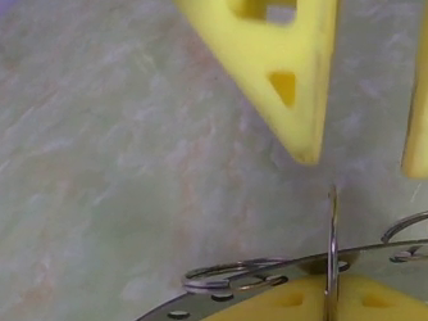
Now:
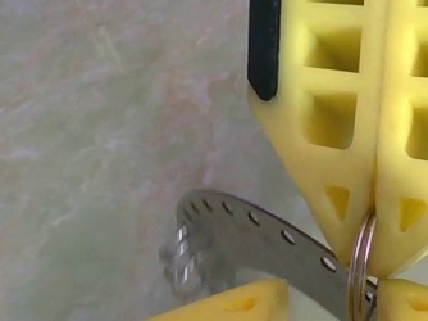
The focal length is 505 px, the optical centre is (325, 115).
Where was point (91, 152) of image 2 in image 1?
[122, 127]
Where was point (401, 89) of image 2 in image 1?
moved
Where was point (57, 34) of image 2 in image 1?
[73, 28]
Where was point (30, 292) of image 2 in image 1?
[81, 272]
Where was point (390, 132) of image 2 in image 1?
moved
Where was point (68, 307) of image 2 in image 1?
[121, 280]
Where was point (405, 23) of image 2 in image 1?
moved
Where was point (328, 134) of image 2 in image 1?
moved
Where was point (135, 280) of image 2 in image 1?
[184, 240]
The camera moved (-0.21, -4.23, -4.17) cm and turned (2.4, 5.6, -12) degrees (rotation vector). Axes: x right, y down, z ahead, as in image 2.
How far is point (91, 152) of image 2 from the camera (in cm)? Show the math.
Same point in image 1: (122, 127)
Lens distortion: small
Without the rotation = (122, 127) rotated by (-2.4, -5.6, 12) degrees = (62, 99)
Parallax in y = 99 − 152 = -53 px
Pixels from centre = 99 − 115 = -16 px
Depth = (focal length × move down − pixels from centre × move ahead) / parallax = (505 × (-4.23) − (-16) × (-4.17)) / (-53) = (-2136.15 − 66.72) / (-53) = -2202.87 / (-53) = 41.6 cm
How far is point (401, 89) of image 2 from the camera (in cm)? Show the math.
Same point in image 1: it moved, so can't triangulate
Depth ≈ 8.0 cm
